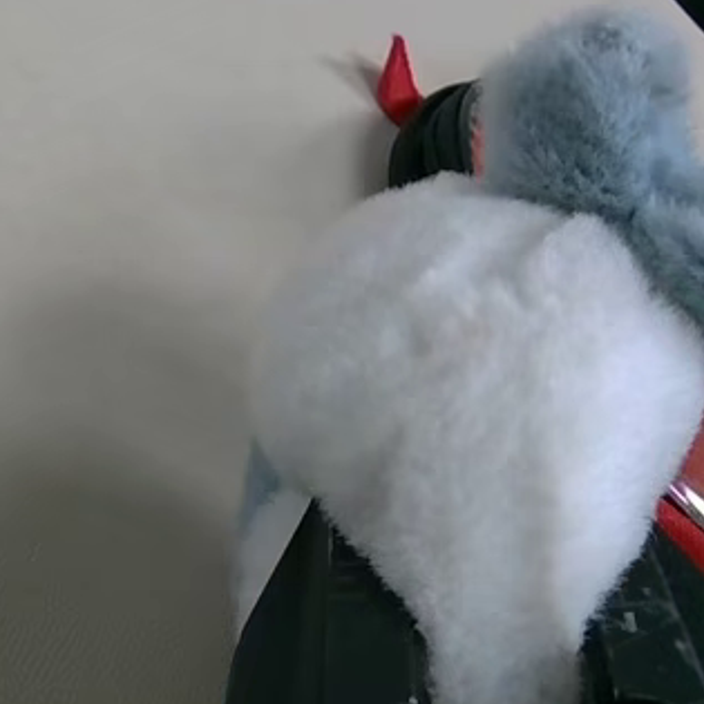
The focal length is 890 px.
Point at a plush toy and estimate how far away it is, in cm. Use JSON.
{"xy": [488, 407], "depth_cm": 6.6}
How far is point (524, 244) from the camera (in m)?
0.074
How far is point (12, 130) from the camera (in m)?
0.162
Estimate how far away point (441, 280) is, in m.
0.073
